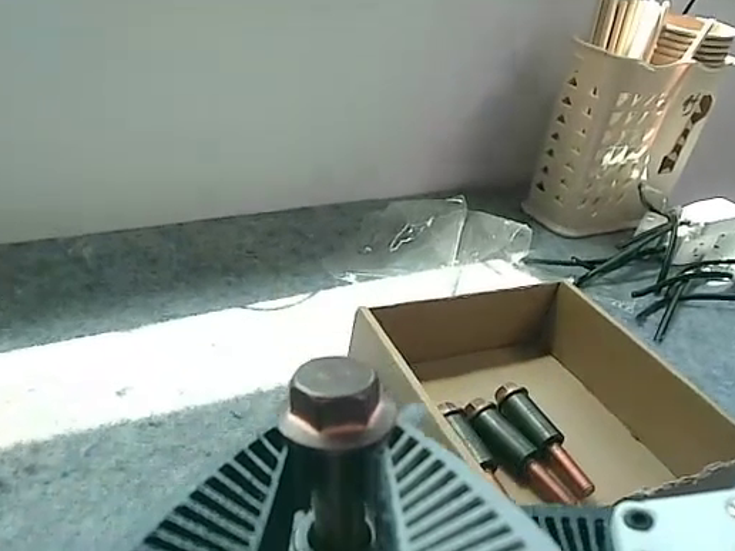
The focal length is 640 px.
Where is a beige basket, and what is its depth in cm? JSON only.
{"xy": [617, 98], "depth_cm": 52.4}
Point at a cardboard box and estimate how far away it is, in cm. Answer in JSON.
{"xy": [643, 429], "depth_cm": 37.1}
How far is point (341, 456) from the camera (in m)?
0.109
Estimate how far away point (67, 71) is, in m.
0.408
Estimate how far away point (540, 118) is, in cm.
64.2
